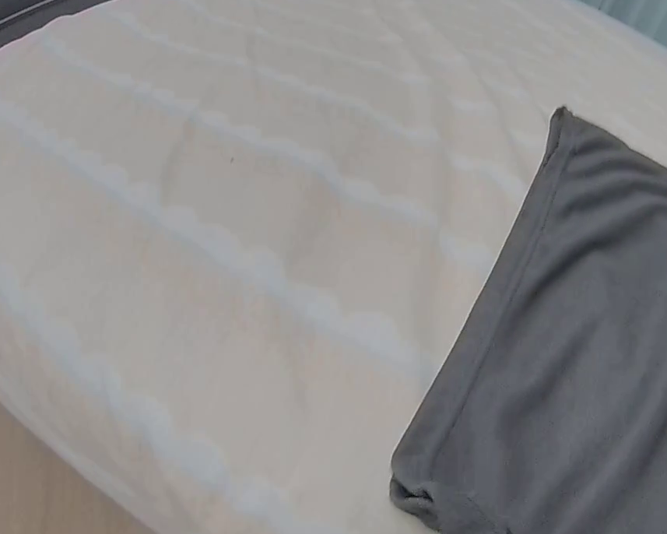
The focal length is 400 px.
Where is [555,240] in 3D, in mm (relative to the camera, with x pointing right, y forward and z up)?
(123, 208, 19)

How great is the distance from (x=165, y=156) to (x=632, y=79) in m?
0.631

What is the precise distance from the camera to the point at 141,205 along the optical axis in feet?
0.705

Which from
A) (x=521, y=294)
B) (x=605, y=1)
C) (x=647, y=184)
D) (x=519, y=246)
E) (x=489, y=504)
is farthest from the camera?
(x=605, y=1)

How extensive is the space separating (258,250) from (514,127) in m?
0.232

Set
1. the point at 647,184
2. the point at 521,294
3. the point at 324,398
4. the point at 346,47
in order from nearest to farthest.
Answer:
the point at 324,398, the point at 521,294, the point at 647,184, the point at 346,47

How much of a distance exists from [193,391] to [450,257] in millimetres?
132

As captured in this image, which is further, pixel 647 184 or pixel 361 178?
pixel 647 184

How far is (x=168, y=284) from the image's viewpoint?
18.3 centimetres

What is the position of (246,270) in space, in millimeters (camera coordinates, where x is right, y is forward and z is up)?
(-39, 188, -1)

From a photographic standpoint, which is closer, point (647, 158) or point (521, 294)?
point (521, 294)

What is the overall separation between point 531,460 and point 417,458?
0.045 m

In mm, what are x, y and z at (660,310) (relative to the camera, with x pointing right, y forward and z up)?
(180, 176, -19)

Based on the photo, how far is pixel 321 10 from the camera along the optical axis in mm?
461

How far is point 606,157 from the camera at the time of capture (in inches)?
11.10

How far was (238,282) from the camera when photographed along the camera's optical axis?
184mm

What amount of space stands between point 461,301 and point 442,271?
0.064 feet

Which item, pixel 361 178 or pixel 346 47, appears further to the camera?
pixel 346 47

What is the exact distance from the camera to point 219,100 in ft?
0.958

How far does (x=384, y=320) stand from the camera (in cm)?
17.1

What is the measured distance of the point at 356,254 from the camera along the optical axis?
0.648 ft

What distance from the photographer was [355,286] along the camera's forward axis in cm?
18.4

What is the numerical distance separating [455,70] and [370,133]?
15.7 centimetres
